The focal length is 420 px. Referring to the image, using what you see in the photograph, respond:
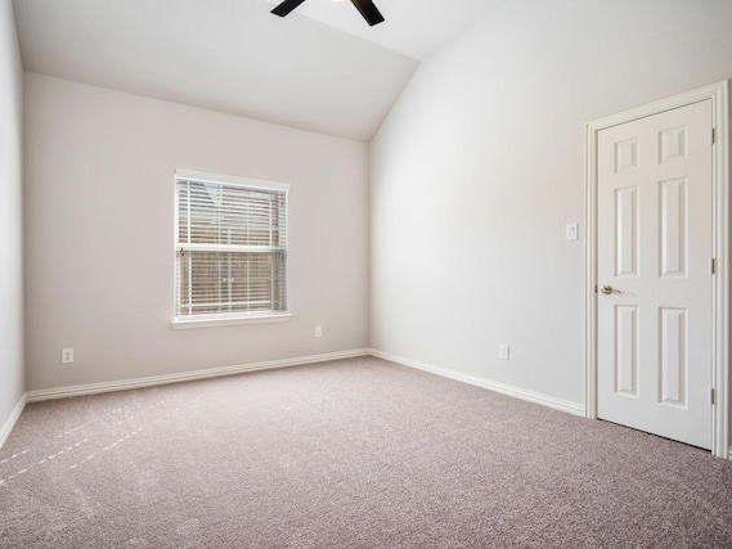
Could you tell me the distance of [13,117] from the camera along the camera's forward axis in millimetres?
2772

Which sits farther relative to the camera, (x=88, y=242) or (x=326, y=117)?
(x=326, y=117)

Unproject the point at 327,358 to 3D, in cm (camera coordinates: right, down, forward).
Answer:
(-44, 93, 471)

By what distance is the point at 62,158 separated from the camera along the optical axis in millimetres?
3259

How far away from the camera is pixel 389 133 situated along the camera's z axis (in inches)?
187

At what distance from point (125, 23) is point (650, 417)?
4507 millimetres

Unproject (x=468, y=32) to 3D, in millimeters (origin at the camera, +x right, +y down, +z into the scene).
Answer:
(907, -2142, 3775)

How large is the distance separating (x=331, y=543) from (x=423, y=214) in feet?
10.7

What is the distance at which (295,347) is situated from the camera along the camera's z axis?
4499 millimetres

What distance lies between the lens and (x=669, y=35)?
8.35 feet

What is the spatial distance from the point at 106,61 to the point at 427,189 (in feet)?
9.72

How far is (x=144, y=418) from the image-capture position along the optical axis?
2.85 m

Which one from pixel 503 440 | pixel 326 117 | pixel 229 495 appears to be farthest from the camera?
pixel 326 117

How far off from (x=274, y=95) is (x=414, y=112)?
56.2 inches

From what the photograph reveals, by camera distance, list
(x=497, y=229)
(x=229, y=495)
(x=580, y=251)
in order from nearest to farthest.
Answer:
1. (x=229, y=495)
2. (x=580, y=251)
3. (x=497, y=229)

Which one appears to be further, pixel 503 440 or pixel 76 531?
pixel 503 440

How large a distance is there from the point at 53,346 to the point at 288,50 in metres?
3.14

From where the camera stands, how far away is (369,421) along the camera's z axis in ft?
9.37

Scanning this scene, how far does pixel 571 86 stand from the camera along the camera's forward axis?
9.95 feet

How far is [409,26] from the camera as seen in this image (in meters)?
3.73

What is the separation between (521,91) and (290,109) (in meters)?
2.19

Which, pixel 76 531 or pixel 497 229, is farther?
pixel 497 229

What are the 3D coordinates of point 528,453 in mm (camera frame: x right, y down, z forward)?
(891, 987, 2364)
